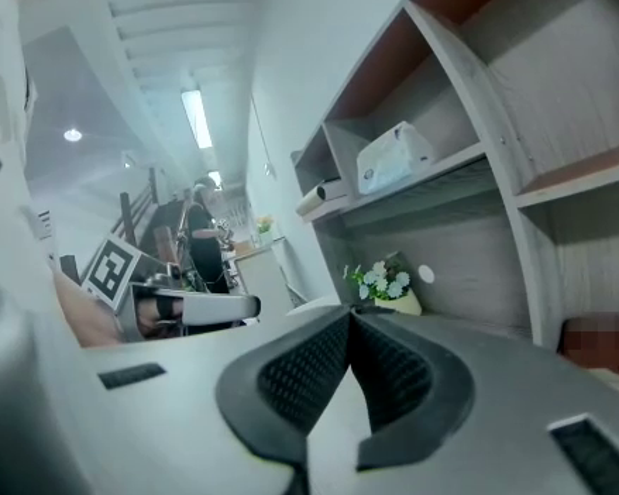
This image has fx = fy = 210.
<question>quick check: the surface at (446,265) or the surface at (529,286) closer to cam?</question>
<answer>surface at (529,286)</answer>
<question>The surface at (296,136) or the surface at (330,144), which one's closer?</question>
<answer>surface at (330,144)</answer>
<question>Tell me the distance from the viewpoint to the surface at (337,356). Answer in cm. Leave out the unit.</question>
<answer>9.9</answer>
<question>Depth of the surface at (351,294) from the viewer? Answer in cm. Leave out the unit.</question>
<answer>77.6</answer>
<question>the depth at the surface at (396,131)? Answer in cm. Leave out the unit.</question>
<answer>28.9</answer>
